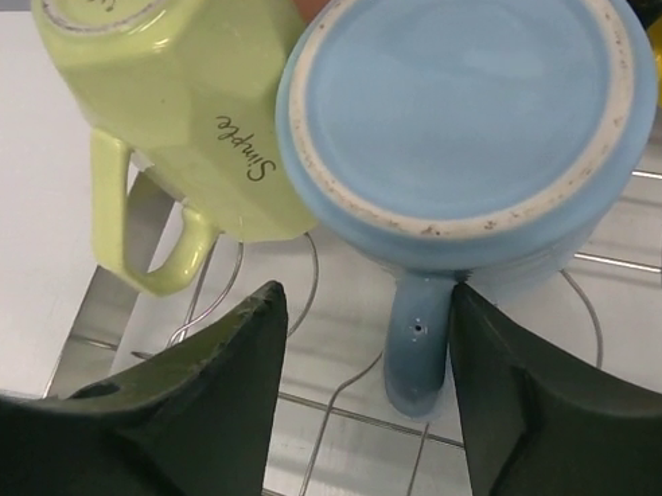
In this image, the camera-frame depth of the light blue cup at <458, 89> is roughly 13.5 centimeters.
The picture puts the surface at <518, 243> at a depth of 12.0 centimeters.
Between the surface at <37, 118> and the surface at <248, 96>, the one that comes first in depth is the surface at <248, 96>.
